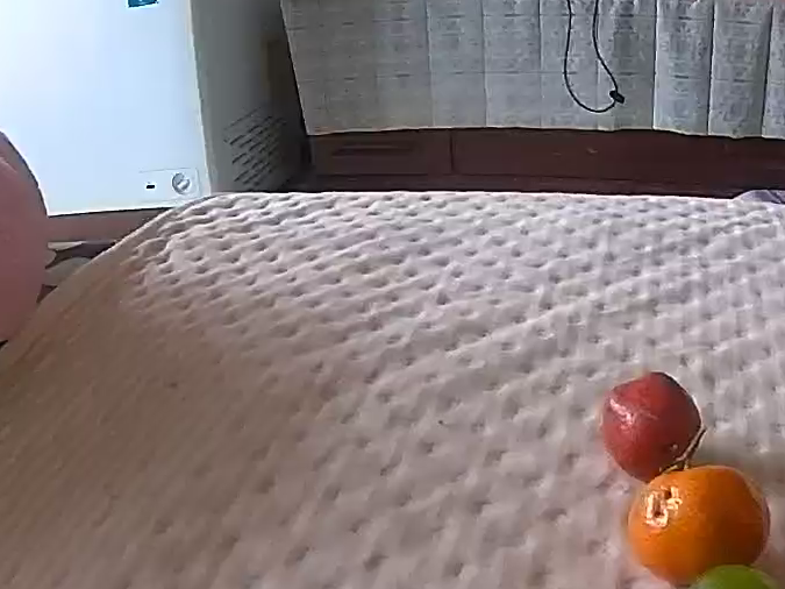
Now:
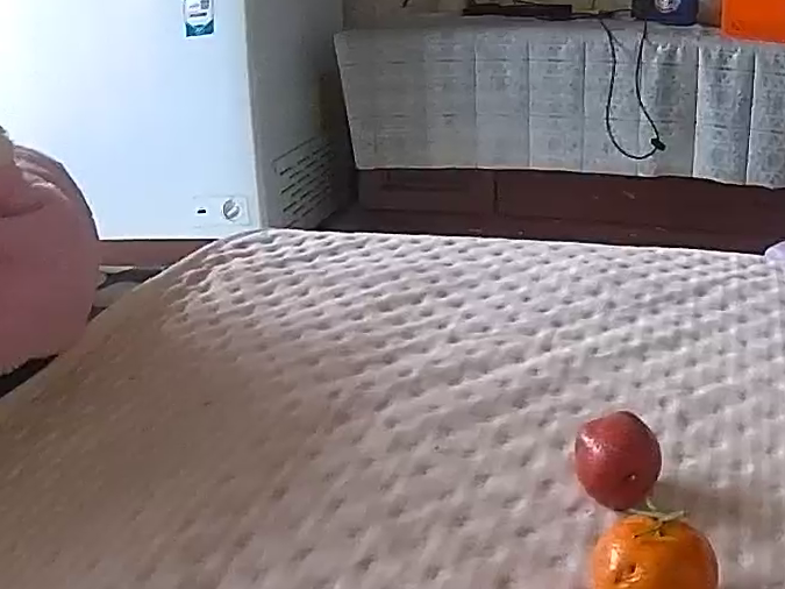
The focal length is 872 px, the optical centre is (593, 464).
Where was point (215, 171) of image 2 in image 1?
[163, 144]
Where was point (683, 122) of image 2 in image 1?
[642, 74]
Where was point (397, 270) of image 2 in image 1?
[372, 229]
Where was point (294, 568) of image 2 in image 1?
[293, 572]
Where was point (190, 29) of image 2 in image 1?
out of view
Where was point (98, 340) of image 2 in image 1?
[50, 322]
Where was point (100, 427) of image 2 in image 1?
[57, 419]
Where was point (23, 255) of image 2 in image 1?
out of view
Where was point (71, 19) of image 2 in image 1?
out of view
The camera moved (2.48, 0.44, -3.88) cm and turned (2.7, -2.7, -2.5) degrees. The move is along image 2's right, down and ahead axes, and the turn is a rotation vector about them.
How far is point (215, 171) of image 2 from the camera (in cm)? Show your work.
Same point in image 1: (163, 144)
Lens distortion: too large to triangulate
Estimated depth ≈ 163.9 cm
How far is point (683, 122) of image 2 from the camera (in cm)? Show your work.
Same point in image 1: (642, 74)
Lens distortion: too large to triangulate
Estimated depth ≈ 169.0 cm
